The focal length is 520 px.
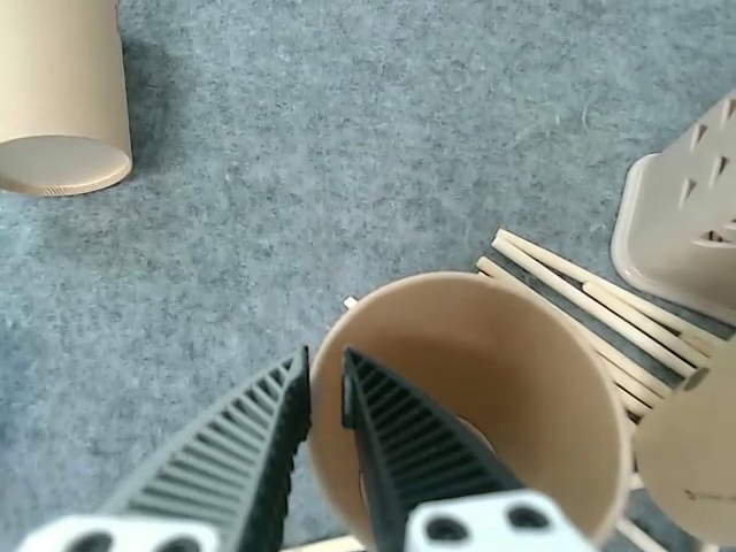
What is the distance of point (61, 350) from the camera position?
0.203 meters

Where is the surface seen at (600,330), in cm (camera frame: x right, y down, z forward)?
(10.3, 2.5, 22.2)

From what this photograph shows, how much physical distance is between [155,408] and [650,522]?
0.634ft

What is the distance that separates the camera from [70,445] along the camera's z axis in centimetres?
19.8

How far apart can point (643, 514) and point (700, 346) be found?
0.227 feet

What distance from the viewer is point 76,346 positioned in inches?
8.00

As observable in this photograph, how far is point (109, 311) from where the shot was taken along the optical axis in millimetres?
207

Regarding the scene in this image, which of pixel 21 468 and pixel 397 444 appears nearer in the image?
pixel 397 444

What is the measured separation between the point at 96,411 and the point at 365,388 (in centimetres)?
13.8

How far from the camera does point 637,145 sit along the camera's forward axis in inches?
10.08

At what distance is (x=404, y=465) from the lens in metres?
0.088

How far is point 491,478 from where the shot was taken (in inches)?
3.27

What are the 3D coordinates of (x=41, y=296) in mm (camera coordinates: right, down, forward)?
(-124, 10, 206)

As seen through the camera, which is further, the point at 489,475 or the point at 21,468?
the point at 21,468

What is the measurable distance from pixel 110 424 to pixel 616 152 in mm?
254

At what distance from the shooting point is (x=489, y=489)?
0.270 ft
